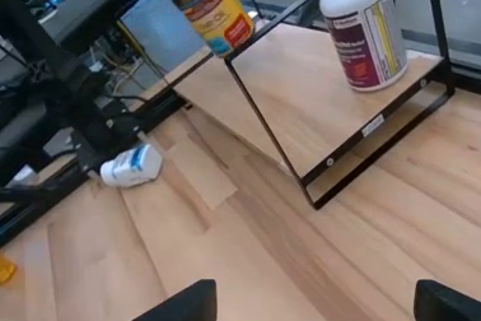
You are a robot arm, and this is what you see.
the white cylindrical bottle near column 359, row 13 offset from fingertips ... right 6 centimeters, then up 10 centimeters, then forward 32 centimeters
